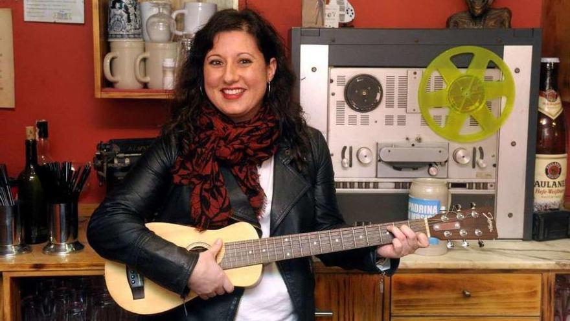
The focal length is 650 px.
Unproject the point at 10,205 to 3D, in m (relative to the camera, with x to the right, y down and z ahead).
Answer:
(-0.79, 0.13, 1.85)

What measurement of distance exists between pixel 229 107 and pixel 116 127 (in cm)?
85

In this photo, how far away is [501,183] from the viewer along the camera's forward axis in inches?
79.4

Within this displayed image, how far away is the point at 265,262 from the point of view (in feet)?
5.06

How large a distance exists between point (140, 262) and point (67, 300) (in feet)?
1.90

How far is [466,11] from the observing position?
7.17 feet

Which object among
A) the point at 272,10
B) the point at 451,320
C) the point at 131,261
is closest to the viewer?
the point at 131,261

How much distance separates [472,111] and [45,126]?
1.35 meters

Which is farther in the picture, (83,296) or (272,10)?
(272,10)

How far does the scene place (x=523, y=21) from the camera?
231 centimetres

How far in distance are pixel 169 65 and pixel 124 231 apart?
2.39 ft

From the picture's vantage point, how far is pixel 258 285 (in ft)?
5.16

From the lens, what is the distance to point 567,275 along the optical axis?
1.91 metres

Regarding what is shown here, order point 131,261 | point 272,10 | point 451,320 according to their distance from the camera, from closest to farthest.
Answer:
point 131,261
point 451,320
point 272,10

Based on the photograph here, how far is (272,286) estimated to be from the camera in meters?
1.58

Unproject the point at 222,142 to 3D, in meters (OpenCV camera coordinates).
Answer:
(-0.16, -0.04, 1.62)

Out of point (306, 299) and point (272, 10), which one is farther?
point (272, 10)

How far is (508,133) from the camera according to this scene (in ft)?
6.57

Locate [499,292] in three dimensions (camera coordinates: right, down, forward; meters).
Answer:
(0.61, 0.38, 1.85)

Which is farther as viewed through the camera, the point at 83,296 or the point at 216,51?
the point at 83,296

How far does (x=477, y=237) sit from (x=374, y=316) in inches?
18.8

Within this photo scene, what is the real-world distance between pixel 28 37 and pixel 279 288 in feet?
4.43

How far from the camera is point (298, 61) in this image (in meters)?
1.96
